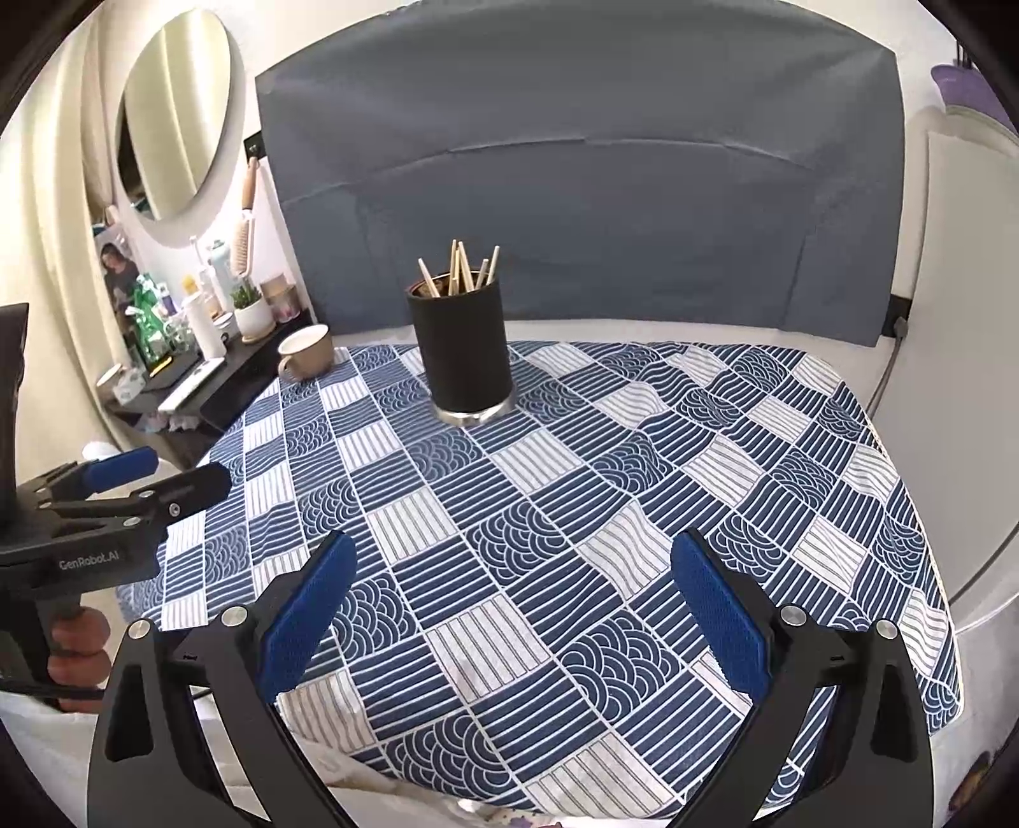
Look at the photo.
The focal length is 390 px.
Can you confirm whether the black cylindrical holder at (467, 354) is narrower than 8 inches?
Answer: Yep.
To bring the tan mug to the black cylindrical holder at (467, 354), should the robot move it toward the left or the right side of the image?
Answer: Right.
